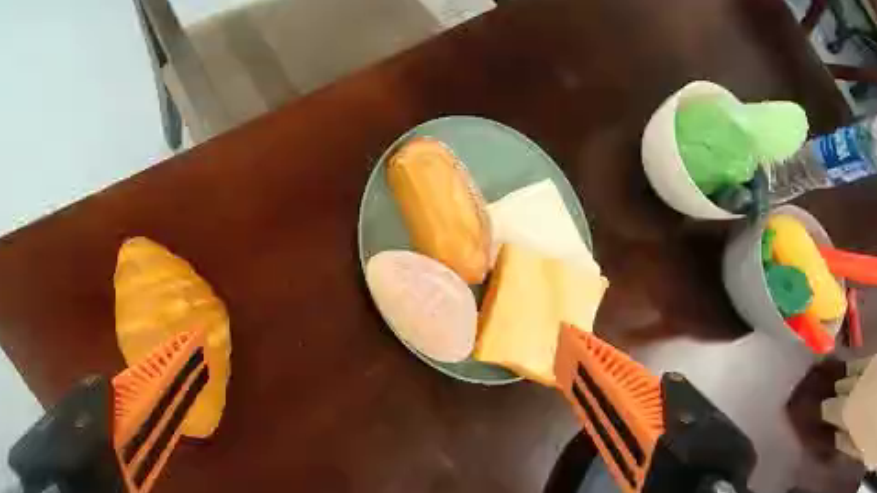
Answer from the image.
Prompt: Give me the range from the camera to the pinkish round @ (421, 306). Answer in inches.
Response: 13 inches

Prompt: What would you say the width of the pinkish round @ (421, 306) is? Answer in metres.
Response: 0.07 metres

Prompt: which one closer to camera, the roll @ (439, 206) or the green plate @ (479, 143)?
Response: The roll

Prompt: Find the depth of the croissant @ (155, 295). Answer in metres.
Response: 0.29 metres

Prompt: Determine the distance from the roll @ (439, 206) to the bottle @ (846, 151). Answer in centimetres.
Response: 52 centimetres

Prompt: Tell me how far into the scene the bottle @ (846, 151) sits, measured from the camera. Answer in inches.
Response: 20 inches

